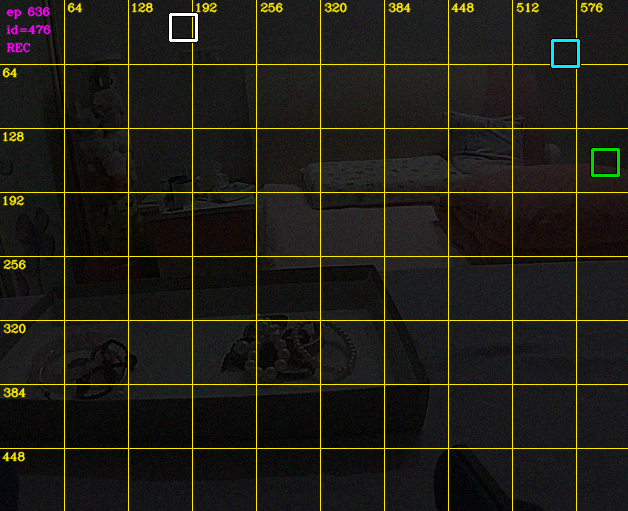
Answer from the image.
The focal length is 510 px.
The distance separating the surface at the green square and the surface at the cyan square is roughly 2.1 feet.
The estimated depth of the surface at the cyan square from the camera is 7.6 feet.
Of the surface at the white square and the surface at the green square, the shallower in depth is the surface at the white square.
